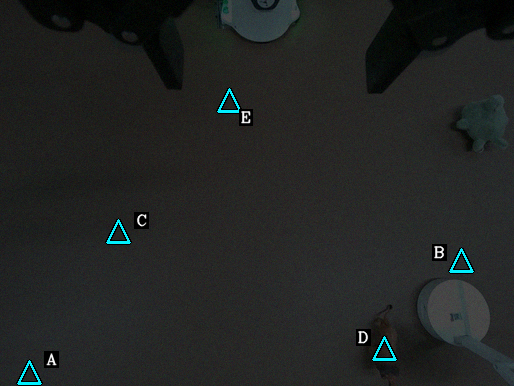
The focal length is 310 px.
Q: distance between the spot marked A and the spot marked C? Approximately 28.4 cm
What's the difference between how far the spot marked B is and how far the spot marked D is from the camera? Approximately 9.1 cm
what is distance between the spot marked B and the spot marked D Approximately 25.3 cm
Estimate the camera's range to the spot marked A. Approximately 55.8 cm
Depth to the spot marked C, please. Approximately 62.1 cm
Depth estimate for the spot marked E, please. Approximately 69.6 cm
